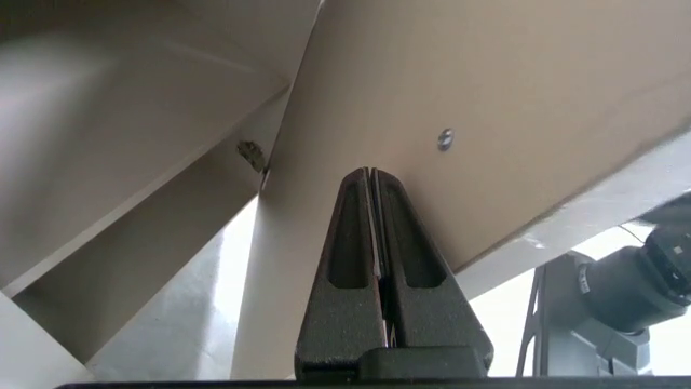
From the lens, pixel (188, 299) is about 0.722 m away.
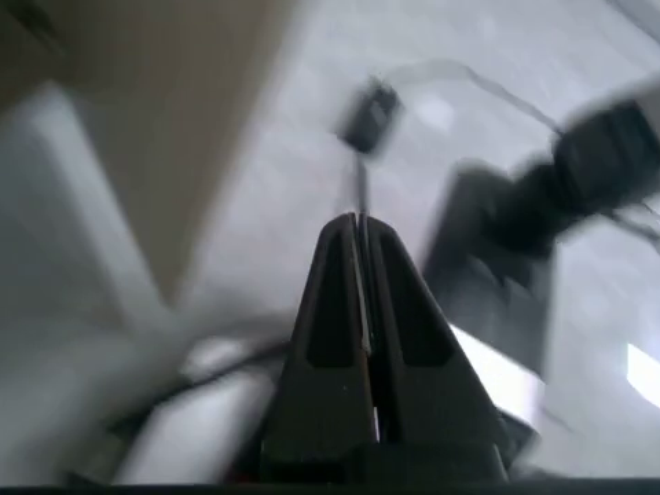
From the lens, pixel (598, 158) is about 0.367 m away.
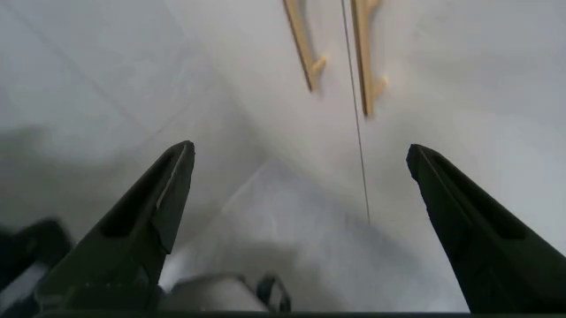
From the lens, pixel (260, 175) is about 1.071 m away.
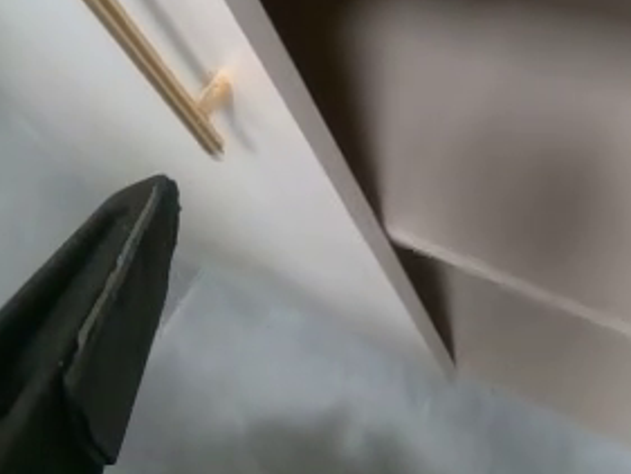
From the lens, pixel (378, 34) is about 0.630 m away.
